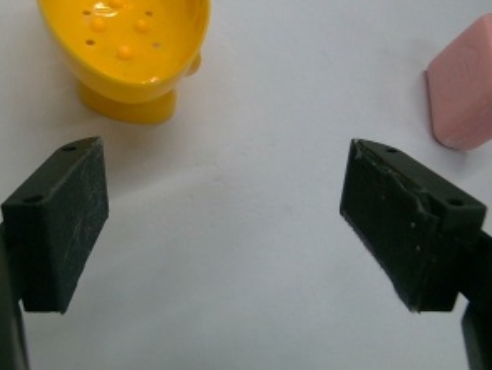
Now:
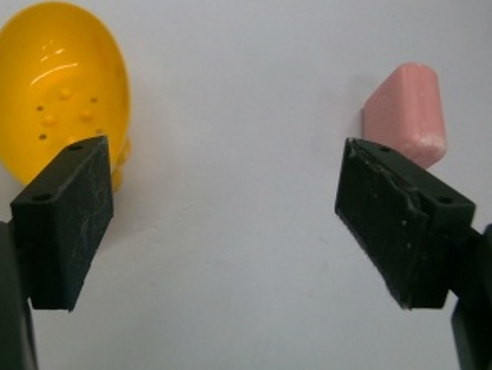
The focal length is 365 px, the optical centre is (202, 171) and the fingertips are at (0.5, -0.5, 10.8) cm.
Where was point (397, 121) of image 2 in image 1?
[486, 69]
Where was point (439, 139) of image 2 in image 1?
out of view
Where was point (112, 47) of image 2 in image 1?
out of view
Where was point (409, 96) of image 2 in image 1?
out of view
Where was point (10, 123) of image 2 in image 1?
[57, 16]
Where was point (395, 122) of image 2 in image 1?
[484, 70]
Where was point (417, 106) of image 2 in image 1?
out of view
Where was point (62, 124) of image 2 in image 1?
[113, 32]
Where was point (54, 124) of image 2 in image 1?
[104, 30]
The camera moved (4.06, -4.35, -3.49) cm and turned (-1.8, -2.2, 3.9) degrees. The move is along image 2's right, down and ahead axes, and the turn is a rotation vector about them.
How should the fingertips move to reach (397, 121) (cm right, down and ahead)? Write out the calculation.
In image 1: (486, 69)
Lens distortion: small
With the camera's turn undone = (486, 69) rotated by (1.8, 2.2, -3.9) degrees = (504, 33)
Shift in x = 504 - 397 = 107 px
Pixels from centre = 504 - 202 = 302 px
Depth = (focal length * move right - pixels from centre * move ahead) / shift = (365 * 4.06 - 302 * (-3.49)) / 107 = (1481.9 - (-1053.98)) / 107 = 2535.88 / 107 = 23.7 cm
Right of the camera = (x - centre x) * depth / focal length = (397 - 202) * 23.7 / 365 = 12.7 cm
Down from the camera = (y - centre y) * depth / focal length = (121 - 171) * 23.7 / 365 = -3.2 cm
Offset = (right, down, depth) - fingertips = (12.7, -3.2, 23.7) - (0.5, -0.5, 10.8) = (12.2, -2.7, 12.9) cm
Would closing now pinch that exact spot? no
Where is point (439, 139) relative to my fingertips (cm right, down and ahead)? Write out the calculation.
In image 1: out of view, so can't triangulate
Depth: about 21.9 cm
Right of the camera: about 14.4 cm
Down from the camera: about -1.9 cm
Offset = (right, down, depth) - fingertips = (14.4, -1.9, 21.9) - (0.5, -0.5, 10.8) = (13.9, -1.4, 11.1) cm
Would closing now pinch that exact spot? no
